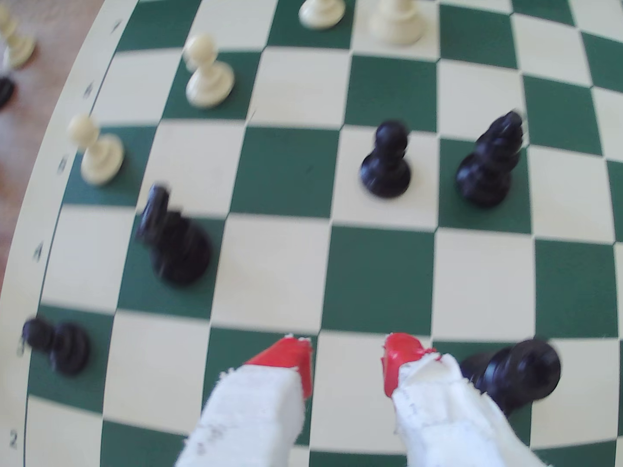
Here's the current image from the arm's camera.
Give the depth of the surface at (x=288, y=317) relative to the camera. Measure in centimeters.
About 17.5 cm from the camera.
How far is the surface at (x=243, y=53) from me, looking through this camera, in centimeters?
21.7 cm, roughly.
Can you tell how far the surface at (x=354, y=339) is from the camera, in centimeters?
Estimated at 17.1 cm.
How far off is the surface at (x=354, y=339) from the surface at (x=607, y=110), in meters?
The distance is about 0.152 m.
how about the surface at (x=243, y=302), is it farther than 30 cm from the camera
no
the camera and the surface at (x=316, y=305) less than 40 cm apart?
yes
